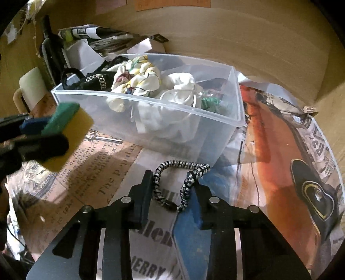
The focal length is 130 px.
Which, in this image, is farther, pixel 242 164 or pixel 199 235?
pixel 242 164

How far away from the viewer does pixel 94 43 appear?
0.199m

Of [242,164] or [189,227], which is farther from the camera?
[242,164]

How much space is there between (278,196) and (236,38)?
0.282 meters

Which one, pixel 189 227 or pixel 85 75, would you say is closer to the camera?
pixel 189 227

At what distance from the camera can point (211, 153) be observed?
0.113 meters

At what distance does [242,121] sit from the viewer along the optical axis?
7.9cm

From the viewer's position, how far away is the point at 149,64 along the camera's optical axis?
0.407ft

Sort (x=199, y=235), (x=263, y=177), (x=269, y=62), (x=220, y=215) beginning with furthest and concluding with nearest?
(x=269, y=62) > (x=263, y=177) > (x=199, y=235) > (x=220, y=215)

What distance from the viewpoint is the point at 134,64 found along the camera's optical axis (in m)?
0.128

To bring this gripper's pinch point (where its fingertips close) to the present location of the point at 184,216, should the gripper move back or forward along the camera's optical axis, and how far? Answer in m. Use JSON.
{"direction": "back", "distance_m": 0.034}

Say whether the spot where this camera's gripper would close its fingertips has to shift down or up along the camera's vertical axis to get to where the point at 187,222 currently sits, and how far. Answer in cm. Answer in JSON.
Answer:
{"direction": "down", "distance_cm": 2.7}

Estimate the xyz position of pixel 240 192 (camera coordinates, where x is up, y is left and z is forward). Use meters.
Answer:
(-0.046, -0.066, 0.107)

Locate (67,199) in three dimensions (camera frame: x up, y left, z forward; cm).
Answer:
(-5.7, 10.3, 9.6)

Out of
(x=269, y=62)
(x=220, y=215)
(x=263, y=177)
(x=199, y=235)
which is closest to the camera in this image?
(x=220, y=215)

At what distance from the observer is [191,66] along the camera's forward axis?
192 mm

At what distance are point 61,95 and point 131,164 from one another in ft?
0.433

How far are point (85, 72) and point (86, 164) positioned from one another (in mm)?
154

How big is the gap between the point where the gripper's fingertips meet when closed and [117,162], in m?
0.059

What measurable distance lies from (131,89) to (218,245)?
0.129m

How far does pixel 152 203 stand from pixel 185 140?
0.060 m

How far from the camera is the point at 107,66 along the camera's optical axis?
0.559ft

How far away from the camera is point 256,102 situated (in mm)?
228

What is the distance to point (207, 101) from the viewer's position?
15.9cm

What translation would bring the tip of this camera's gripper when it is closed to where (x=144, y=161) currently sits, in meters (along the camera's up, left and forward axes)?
(0.019, 0.027, 0.003)

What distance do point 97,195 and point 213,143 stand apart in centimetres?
11.3

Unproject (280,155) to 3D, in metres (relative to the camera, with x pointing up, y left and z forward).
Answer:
(-0.016, -0.149, 0.133)
